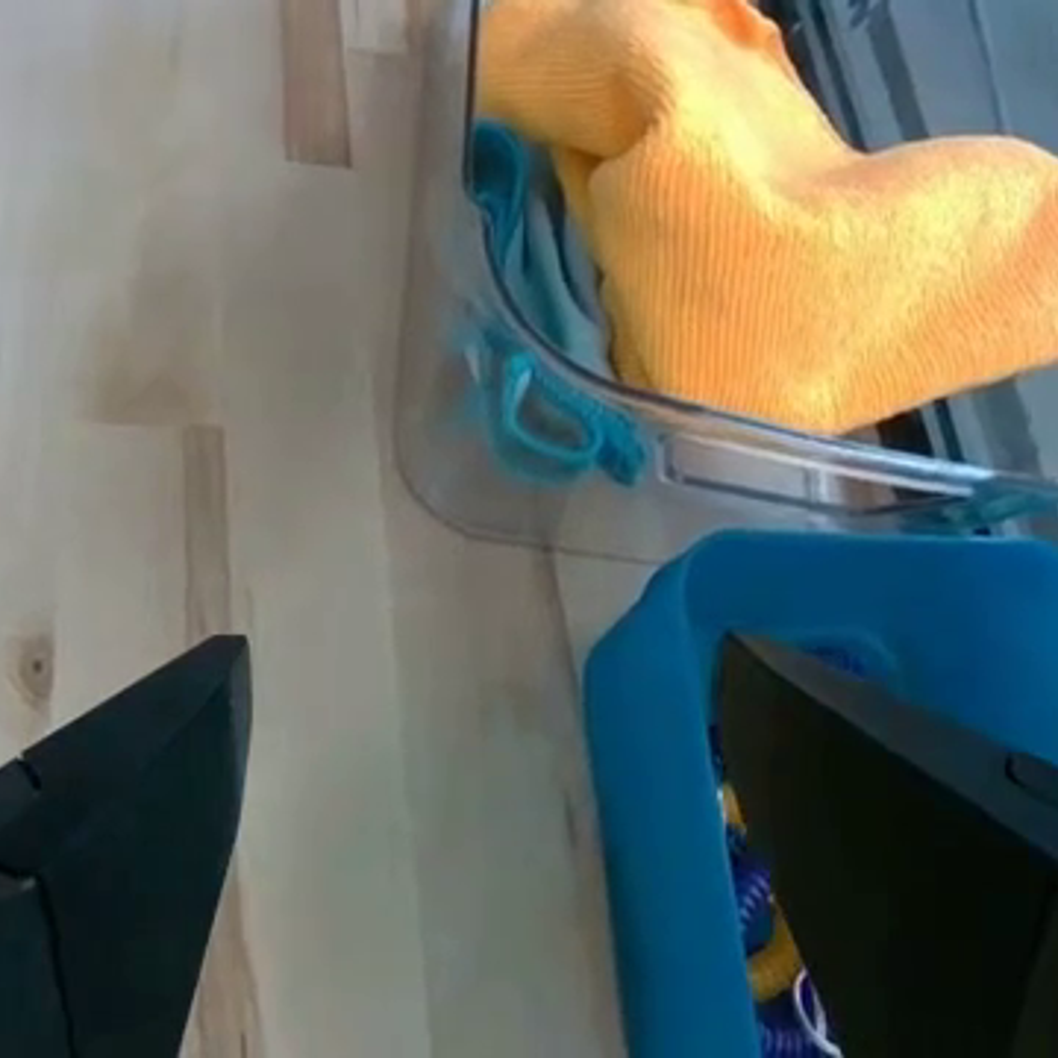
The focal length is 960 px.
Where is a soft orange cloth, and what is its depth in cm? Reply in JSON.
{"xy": [844, 283], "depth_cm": 21.0}
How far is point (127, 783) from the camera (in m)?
0.071
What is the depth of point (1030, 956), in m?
0.061
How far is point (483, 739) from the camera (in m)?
0.260
